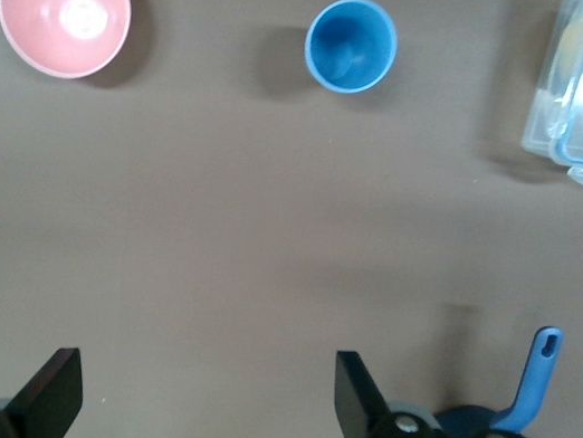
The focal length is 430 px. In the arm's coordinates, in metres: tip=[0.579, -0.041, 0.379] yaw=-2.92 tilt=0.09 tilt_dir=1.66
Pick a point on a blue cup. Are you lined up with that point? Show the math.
Blue cup: pixel (352, 39)
Going straight down, the gripper lands at: (233, 186)
Offset right in the image: about 0.137 m
Offset up in the image: about 0.170 m
Image right, in the arm's axes = (cos(yaw), sin(yaw)) = (cos(-2.92), sin(-2.92)) = (-0.976, -0.220)
Image up, in the arm's axes = (-sin(yaw), cos(yaw)) = (0.220, -0.976)
Move = offset right * image right + offset up * image up = 0.137 * (-0.976, -0.220) + 0.170 * (0.220, -0.976) = (-0.096, -0.196) m
Goal = tip + move = (0.579, -0.041) + (-0.096, -0.196) = (0.483, -0.237) m
Length of the move = sqrt((-0.096)^2 + (-0.196)^2) = 0.218 m
Lined up (within 0.02 m)? 0.218 >= 0.02, so no
